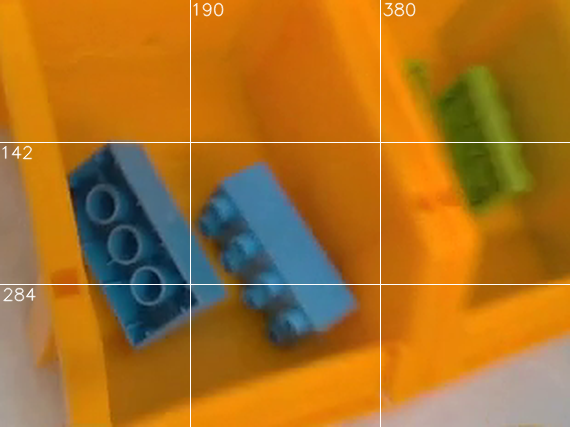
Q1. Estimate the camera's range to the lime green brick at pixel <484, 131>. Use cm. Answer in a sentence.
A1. The lime green brick at pixel <484, 131> is at a depth of 32.6 cm.

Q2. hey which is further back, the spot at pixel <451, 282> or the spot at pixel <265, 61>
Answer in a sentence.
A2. In terms of distance to the camera, between the spot at pixel <451, 282> and the spot at pixel <265, 61> the larger belongs to the spot at pixel <265, 61>.

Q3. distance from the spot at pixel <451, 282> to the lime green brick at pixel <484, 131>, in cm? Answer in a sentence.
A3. The estimated distance from the lime green brick at pixel <484, 131> to the spot at pixel <451, 282> is 11.6 cm.

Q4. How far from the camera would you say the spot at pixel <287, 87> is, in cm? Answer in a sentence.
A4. The spot at pixel <287, 87> is at a depth of 28.2 cm.

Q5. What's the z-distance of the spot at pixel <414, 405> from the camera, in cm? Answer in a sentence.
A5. The spot at pixel <414, 405> sits 28.9 cm from the camera.

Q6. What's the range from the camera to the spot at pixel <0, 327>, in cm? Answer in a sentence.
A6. Measured from the camera, the spot at pixel <0, 327> is 24.3 cm away.

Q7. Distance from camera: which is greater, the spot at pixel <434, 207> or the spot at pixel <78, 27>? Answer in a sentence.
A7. When the spot at pixel <434, 207> and the spot at pixel <78, 27> are compared by camera distance, the farther is the spot at pixel <78, 27>.

